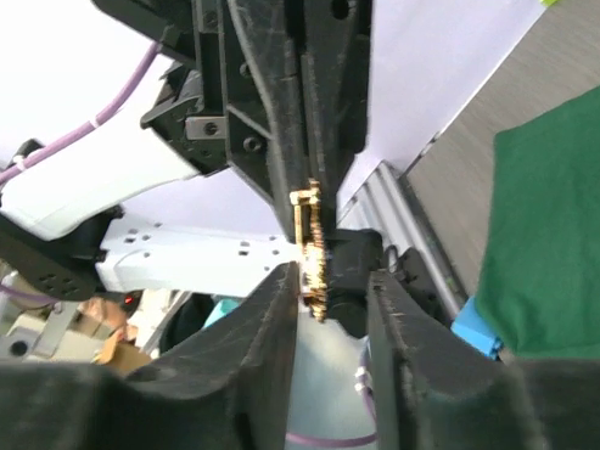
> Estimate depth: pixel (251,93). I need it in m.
~0.21 metres
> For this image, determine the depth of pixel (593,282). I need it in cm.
~40 centimetres
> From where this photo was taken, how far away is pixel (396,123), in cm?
~77 centimetres
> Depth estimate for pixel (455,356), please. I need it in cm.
~8 centimetres
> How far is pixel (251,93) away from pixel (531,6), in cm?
~57 centimetres
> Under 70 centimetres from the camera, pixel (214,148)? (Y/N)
Y
